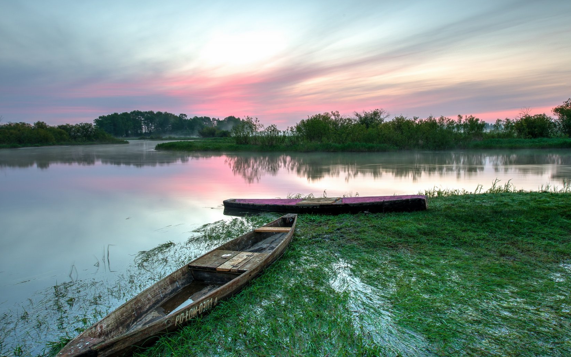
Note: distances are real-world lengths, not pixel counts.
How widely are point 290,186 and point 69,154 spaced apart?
2876 centimetres

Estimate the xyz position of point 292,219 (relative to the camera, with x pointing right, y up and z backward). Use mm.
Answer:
(122, -815, -6753)

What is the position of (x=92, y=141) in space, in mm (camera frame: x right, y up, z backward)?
(-33300, 6352, -57128)

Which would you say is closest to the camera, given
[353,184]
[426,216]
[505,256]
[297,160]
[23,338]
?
[23,338]

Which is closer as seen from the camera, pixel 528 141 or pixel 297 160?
pixel 297 160

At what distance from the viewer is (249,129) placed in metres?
35.3

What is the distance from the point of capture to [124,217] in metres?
8.43

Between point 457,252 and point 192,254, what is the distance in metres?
4.30

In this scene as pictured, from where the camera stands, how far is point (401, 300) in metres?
3.82

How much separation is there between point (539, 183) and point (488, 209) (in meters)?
7.01

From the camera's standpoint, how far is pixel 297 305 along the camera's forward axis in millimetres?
3780

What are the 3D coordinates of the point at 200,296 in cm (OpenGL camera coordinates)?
(-101, -141, -395)

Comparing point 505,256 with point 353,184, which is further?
point 353,184

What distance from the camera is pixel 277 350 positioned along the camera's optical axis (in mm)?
2964

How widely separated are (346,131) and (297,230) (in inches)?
1056

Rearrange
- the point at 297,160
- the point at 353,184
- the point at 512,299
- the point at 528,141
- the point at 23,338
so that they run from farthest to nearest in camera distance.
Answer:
the point at 528,141, the point at 297,160, the point at 353,184, the point at 512,299, the point at 23,338

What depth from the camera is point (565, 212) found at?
7.11 m

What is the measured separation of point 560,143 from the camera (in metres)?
30.8

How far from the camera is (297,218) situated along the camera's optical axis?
7.81 metres

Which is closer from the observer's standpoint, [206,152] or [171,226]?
[171,226]

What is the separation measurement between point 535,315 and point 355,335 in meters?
1.83

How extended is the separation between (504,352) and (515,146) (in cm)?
3473

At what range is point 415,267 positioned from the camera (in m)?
4.80
